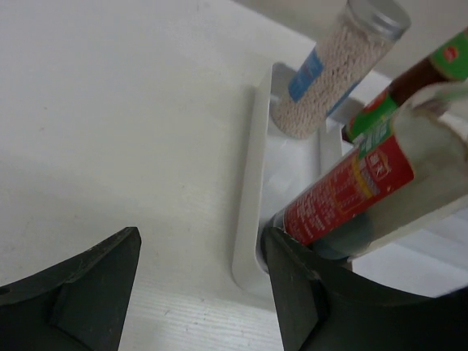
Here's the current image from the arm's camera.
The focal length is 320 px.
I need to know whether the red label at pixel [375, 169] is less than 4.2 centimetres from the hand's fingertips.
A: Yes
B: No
B
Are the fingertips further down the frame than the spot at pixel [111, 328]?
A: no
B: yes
A
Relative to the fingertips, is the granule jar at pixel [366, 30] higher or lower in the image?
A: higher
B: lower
A
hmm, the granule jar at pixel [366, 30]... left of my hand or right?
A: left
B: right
B
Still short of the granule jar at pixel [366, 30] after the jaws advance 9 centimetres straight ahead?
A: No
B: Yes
B
